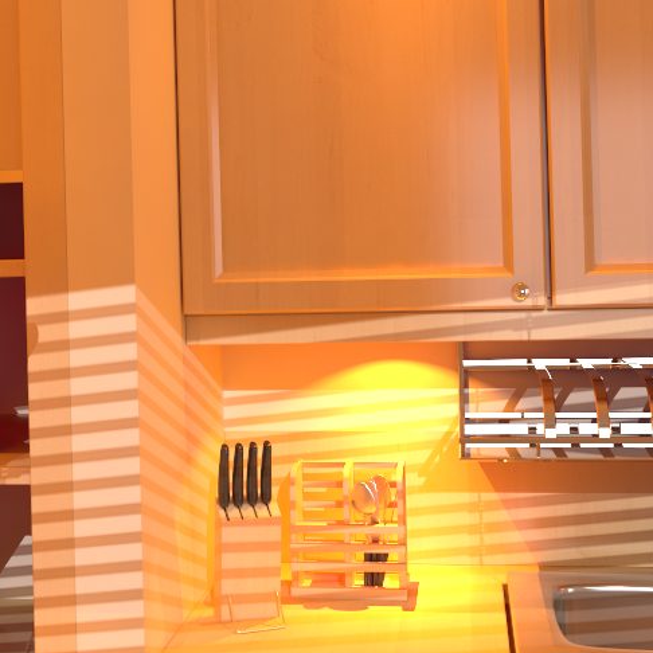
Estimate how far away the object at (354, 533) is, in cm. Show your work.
Endpoints: (351, 461), (351, 602)
True size: about 24.7 cm
Size in the image = 602 - 461 = 141 px
Focal length: about 1190 px
Depth = focal length * true size / size in the image = 1190 * 24.7 / 141 = 208.5 cm
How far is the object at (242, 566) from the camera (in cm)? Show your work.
Endpoints: (246, 503), (244, 631)
True size: about 20.9 cm
Size in the image = sqrt((246 - 244)^2 + (631 - 503)^2) = 128 px
Depth = focal length * true size / size in the image = 1190 * 20.9 / 128 = 194.3 cm
